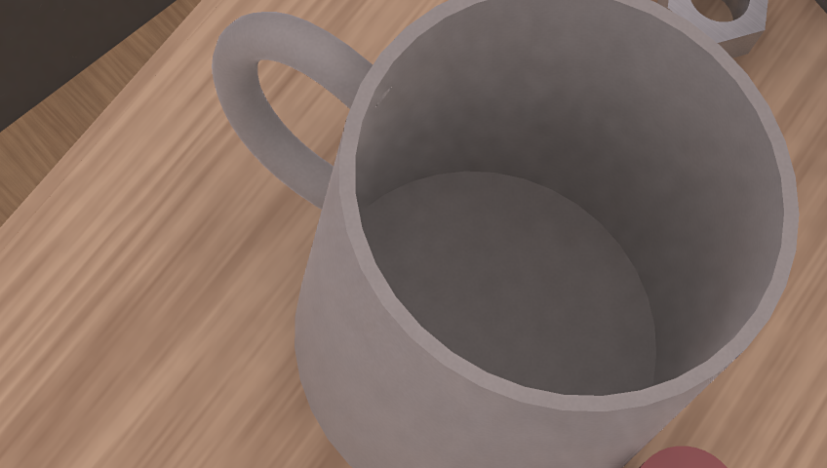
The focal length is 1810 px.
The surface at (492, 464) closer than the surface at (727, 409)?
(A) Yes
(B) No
A
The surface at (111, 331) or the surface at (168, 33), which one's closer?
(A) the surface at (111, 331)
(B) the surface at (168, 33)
A
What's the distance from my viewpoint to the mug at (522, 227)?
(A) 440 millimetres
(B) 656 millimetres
A
